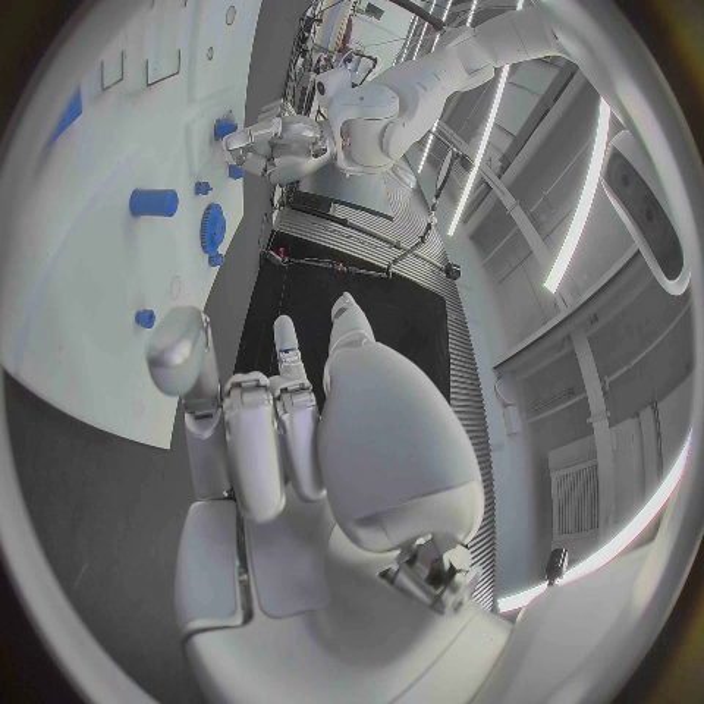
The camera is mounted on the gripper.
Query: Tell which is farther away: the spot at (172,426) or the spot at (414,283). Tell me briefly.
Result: The spot at (414,283) is further.
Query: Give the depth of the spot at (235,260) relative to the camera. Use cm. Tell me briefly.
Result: Looks like 40.7 cm.
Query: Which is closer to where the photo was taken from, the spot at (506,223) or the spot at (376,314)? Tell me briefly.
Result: I'd say the spot at (376,314).
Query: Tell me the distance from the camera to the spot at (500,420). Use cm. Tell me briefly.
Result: 168.1 cm from the camera.
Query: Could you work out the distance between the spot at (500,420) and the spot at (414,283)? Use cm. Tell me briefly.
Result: approx 157.0 cm
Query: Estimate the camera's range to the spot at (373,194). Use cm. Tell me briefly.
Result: It's 67.9 cm away.
